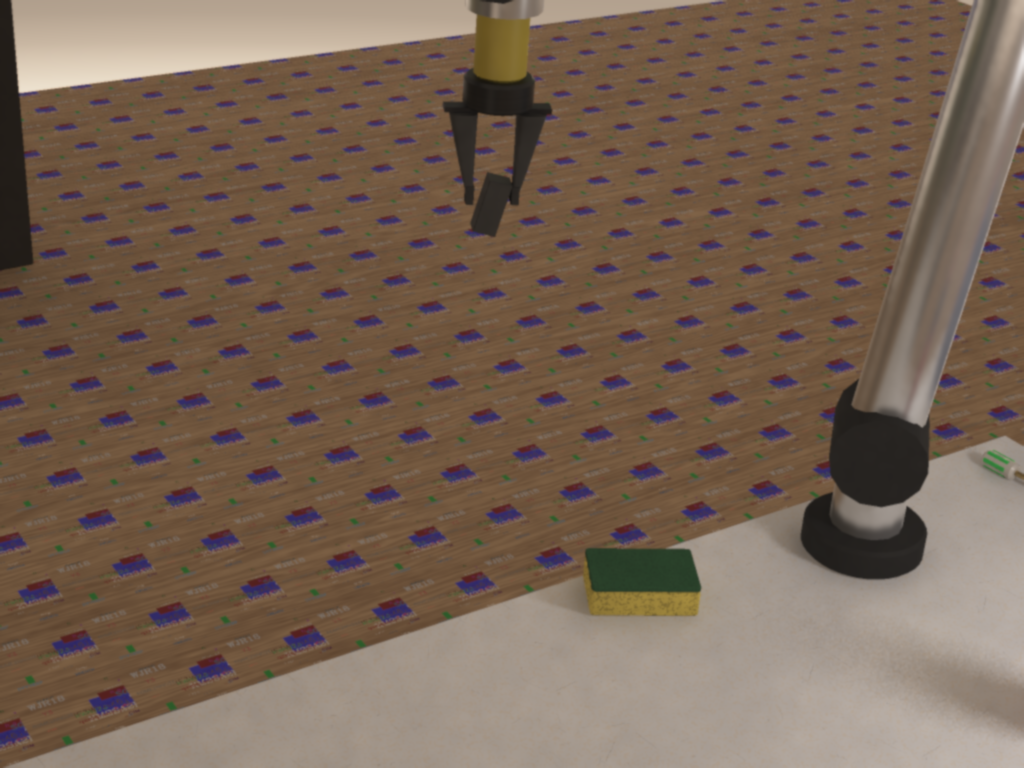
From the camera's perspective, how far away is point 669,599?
1742 mm

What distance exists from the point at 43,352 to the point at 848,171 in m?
2.656

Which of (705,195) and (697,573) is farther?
(705,195)

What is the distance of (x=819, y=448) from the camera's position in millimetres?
3838

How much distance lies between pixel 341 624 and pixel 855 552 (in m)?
1.524

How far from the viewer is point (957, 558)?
1880mm

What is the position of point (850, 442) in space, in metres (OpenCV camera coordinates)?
(0.352, 0.061, 1.773)

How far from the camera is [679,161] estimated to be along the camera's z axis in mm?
5426

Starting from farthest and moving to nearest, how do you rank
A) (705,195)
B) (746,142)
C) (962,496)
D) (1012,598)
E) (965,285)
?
(746,142), (705,195), (962,496), (1012,598), (965,285)

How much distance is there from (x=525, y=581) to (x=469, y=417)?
0.654m

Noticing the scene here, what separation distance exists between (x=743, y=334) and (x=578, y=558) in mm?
1150

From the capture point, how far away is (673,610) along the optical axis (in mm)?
1749

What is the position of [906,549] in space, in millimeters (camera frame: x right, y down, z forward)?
(423, 177, 1827)

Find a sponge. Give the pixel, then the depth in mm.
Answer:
(641,582), 1741 mm

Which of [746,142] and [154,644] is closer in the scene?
[154,644]

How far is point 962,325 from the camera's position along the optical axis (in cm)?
445.6

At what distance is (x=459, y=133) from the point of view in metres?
1.747

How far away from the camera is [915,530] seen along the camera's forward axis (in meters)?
1.860
